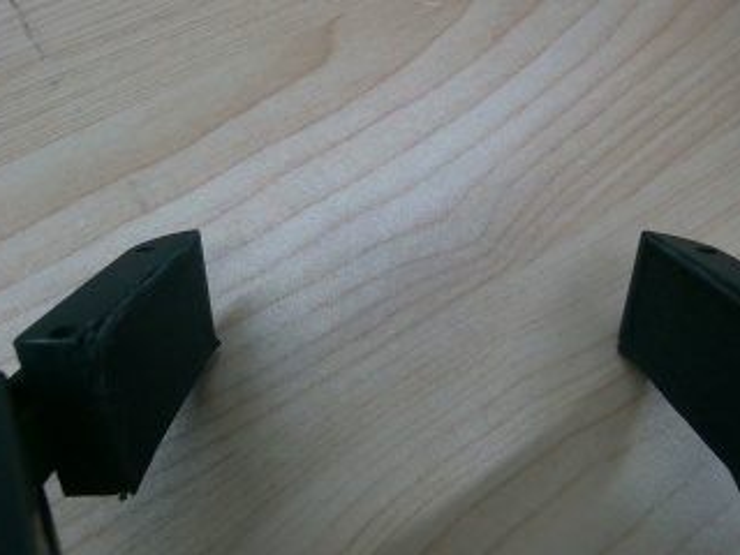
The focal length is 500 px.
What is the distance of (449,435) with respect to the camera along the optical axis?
9.5cm

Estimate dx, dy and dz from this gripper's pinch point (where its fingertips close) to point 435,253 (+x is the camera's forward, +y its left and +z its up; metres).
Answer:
(0.002, -0.006, 0.001)

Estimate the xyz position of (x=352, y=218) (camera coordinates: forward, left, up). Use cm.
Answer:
(11.3, 0.4, 1.3)

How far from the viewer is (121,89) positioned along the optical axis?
0.13m

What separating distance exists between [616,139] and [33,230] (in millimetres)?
137

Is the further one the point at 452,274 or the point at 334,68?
the point at 334,68

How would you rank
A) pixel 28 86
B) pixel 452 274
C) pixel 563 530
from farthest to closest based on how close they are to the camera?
pixel 28 86 → pixel 452 274 → pixel 563 530

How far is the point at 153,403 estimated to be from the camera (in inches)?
2.98

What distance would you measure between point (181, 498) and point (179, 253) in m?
0.04

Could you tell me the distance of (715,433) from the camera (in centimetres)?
7.3

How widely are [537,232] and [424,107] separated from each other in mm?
43

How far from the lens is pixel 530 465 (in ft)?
0.30

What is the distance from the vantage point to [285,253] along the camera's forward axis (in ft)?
0.36

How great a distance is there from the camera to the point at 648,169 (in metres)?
0.12

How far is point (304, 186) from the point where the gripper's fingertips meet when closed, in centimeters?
3.0

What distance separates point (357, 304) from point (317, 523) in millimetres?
42

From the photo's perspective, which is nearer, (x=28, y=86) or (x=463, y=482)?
(x=463, y=482)

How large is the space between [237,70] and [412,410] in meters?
0.10

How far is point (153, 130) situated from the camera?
0.406ft

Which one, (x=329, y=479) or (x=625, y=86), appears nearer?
(x=329, y=479)

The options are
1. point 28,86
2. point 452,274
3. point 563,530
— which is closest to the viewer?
point 563,530

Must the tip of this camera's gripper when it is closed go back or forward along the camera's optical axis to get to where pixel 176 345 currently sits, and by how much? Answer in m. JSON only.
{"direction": "back", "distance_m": 0.026}

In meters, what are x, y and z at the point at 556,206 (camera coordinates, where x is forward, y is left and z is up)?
(0.114, -0.043, 0.016)

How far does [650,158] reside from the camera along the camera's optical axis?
0.12 meters

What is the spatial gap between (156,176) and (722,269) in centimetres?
11.5

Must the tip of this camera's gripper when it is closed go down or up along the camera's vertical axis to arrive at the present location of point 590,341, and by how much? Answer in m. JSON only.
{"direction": "down", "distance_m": 0.018}

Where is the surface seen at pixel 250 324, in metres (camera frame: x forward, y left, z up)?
(0.104, 0.024, -0.010)
